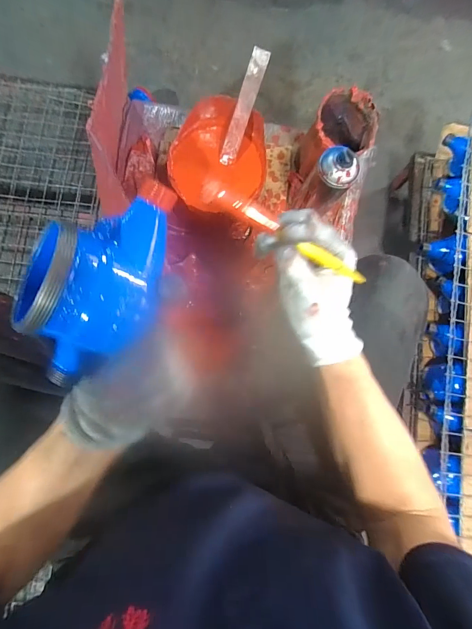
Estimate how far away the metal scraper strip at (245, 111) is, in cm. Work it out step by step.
Edge pixels: (263, 49), (224, 165)
True span: about 18.8 cm
Apparent span = sqrt((263 - 224)^2 + (165 - 49)^2) = 122 px
Focal length: about 330 px
Distance from the camera = focal length * true span / apparent span = 330 * 18.8 / 122 = 50.9 cm
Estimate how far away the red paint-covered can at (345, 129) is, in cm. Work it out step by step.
Edge pixels: (296, 153), (379, 115)
True span: about 16.1 cm
Apparent span = sqrt((379 - 296)^2 + (153 - 115)^2) = 91 px
Distance from the camera = focal length * true span / apparent span = 330 * 16.1 / 91 = 58.4 cm
